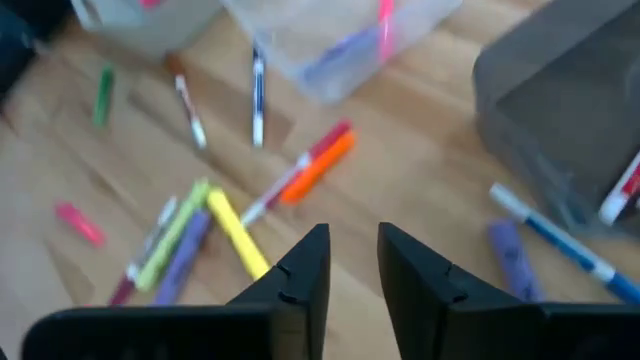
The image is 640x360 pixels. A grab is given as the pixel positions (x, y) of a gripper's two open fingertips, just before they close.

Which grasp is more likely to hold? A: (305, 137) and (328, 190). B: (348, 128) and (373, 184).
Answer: A

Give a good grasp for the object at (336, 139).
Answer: [[302, 147], [332, 179]]

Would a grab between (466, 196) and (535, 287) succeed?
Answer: No

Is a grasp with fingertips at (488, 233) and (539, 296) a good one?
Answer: No

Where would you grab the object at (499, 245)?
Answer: [[483, 267], [540, 251]]

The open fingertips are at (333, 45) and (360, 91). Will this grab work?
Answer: Yes

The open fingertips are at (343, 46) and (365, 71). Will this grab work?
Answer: Yes

